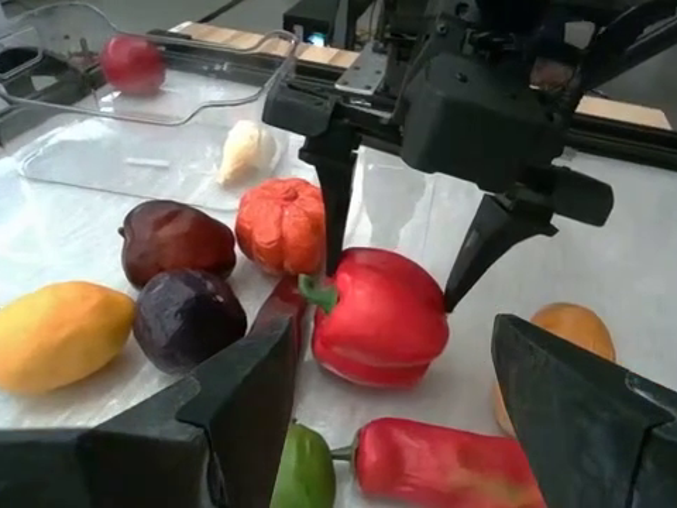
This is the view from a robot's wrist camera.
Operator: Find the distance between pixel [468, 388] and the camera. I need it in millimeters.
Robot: 295
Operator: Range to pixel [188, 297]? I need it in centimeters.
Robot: 26.4
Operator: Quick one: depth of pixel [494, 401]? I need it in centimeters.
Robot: 28.4
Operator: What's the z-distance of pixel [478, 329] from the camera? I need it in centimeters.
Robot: 33.2
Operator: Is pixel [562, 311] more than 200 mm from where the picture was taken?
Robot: yep
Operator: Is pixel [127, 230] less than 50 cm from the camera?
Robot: yep
